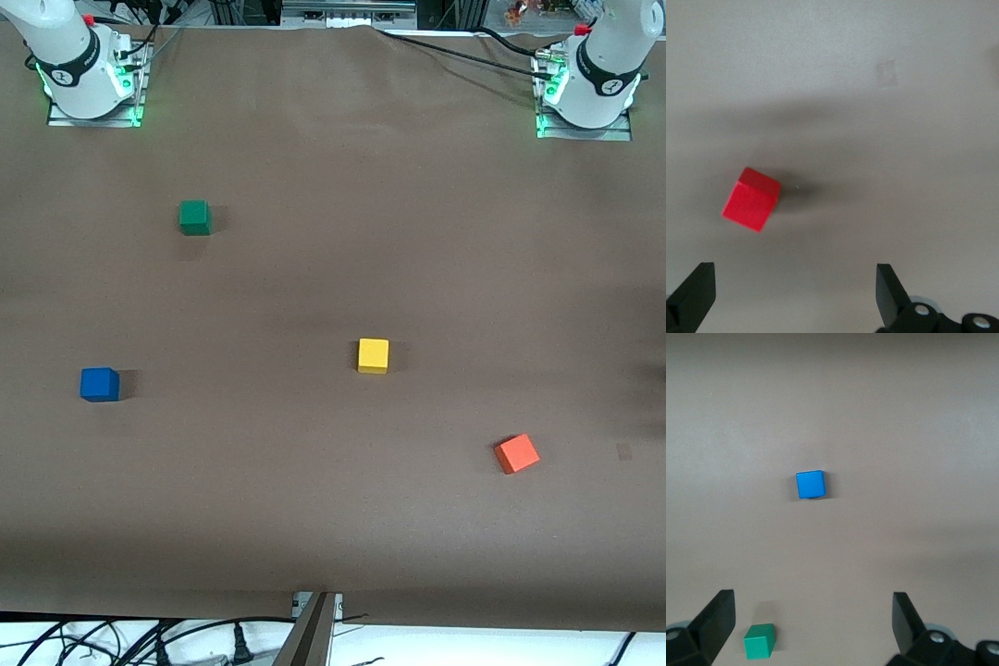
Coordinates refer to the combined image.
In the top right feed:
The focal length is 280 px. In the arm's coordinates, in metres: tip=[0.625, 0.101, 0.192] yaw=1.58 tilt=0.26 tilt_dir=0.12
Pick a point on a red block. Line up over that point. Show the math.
Red block: pixel (751, 200)
Where the gripper would land: (800, 163)
Error right in the picture ≈ -0.054 m
Error up in the picture ≈ -0.024 m
Picture right, in the arm's axes = (cos(yaw), sin(yaw)) = (cos(1.58), sin(1.58)) = (-0.009, 1.000)
Picture up, in the arm's axes = (-sin(yaw), cos(yaw)) = (-1.000, -0.009)
Move = error right * picture right + error up * picture up = -0.054 * (-0.009, 1.000) + (-0.024) * (-1.000, -0.009) = (0.024, -0.054) m
Goal = tip + move = (0.625, 0.101) + (0.024, -0.054) = (0.649, 0.047) m
Distance to move = sqrt(0.024^2 + (-0.054)^2) = 0.059 m
Already lined up (within 0.02 m)? 0.059 >= 0.02, so no
